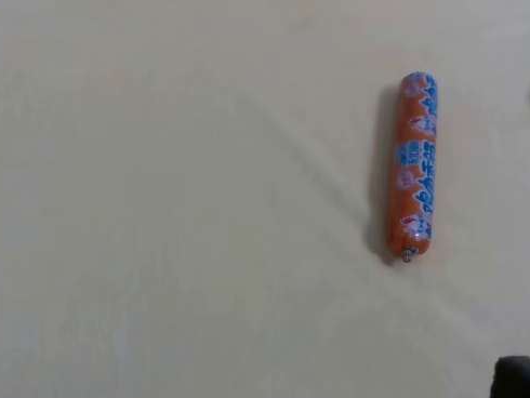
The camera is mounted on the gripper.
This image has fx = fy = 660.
Looking at the picture, what's the actual width of the red-and-blue sausage stick near (x=418, y=162) (centimeters)?
2.7 centimeters
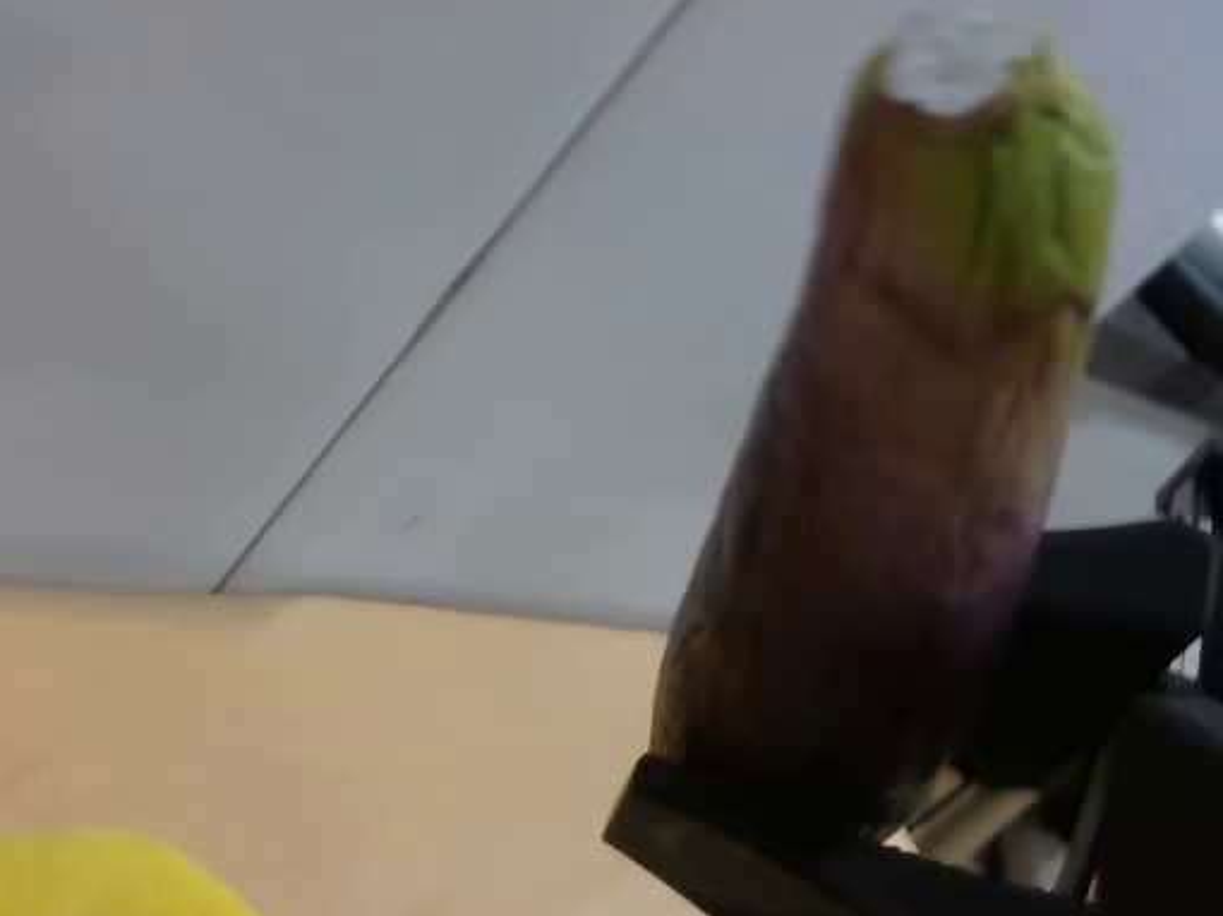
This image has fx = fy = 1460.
Looking at the picture, what's the actual width of the eggplant near (x=886, y=454) (centimeters)?
3.3 centimeters
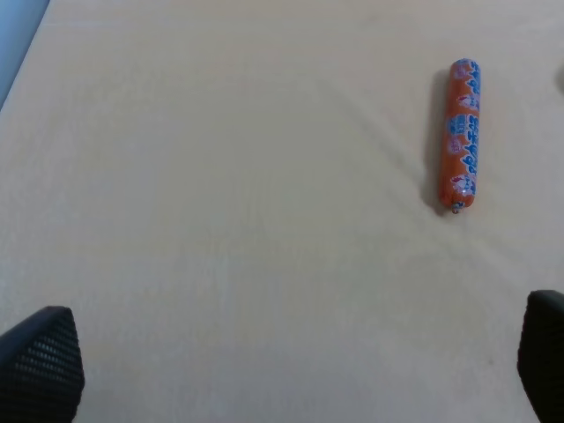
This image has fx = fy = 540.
Looking at the picture, what's the actual width of the sausage stick near (x=463, y=132) (centimeters)?
2.7 centimeters
